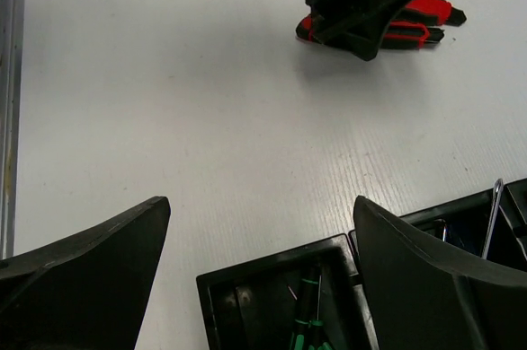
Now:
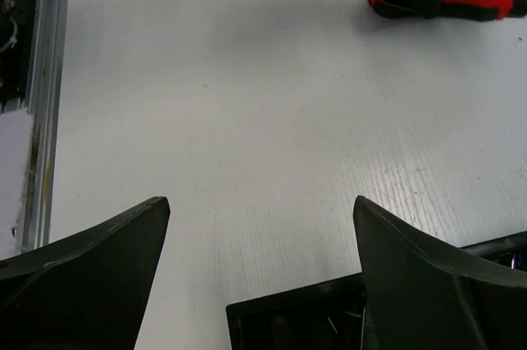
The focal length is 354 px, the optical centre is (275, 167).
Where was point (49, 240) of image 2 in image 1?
[14, 229]
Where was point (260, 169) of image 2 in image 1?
[225, 155]
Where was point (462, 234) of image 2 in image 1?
[404, 209]
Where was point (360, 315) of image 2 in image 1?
[316, 282]
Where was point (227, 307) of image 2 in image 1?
[198, 277]
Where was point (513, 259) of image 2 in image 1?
[444, 228]
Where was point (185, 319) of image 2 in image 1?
[156, 296]
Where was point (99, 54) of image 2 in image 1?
[61, 44]
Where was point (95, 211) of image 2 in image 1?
[62, 199]
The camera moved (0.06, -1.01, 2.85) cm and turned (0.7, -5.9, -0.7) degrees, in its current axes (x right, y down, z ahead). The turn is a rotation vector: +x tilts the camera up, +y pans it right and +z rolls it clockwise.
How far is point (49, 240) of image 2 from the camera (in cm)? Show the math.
Match in image 1: (14, 229)
Lens distortion: small
Corrected for the turn = (14, 229) rotated by (-0.7, 5.9, 0.7) degrees = (65, 226)
Parallax in x = 65 - 49 = 16 px
Pixels from centre = 65 - 275 = -210 px
Depth = (focal length * move right - pixels from centre * move ahead) / parallax = (354 * 0.06 - (-210) * 2.85) / 16 = (21.24 - (-598.5)) / 16 = 619.74 / 16 = 38.7 cm
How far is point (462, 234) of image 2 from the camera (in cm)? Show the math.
Match in image 1: (404, 209)
Lens distortion: small
Corrected for the turn = (404, 209) rotated by (-0.7, 5.9, 0.7) degrees = (447, 217)
Parallax in y = 217 - 234 = -17 px
Pixels from centre = 217 - 167 = 50 px
Depth = (focal length * move down - pixels from centre * move ahead) / parallax = (354 * (-1.01) - 50 * 2.85) / (-17) = (-357.54 - 142.5) / (-17) = -500.04 / (-17) = 29.4 cm
